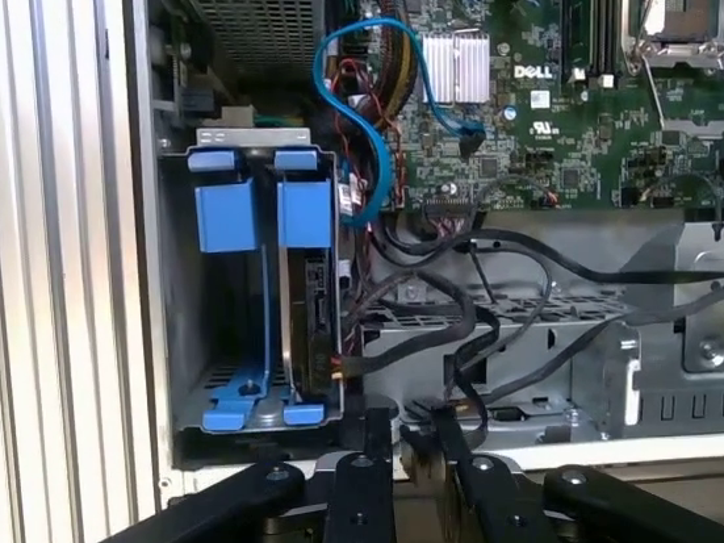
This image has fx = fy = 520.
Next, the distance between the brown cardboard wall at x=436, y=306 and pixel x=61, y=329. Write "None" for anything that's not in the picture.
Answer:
None
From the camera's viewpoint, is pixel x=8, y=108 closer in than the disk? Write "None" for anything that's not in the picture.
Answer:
no
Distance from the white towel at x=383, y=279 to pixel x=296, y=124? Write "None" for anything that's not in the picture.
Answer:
None
